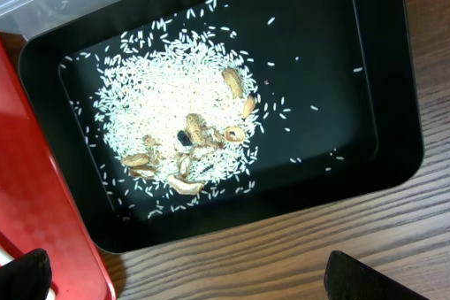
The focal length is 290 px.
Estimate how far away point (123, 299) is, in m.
0.311
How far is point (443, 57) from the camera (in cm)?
22.0
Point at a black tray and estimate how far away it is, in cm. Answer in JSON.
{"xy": [362, 128], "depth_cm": 23.9}
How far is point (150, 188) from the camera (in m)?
0.272
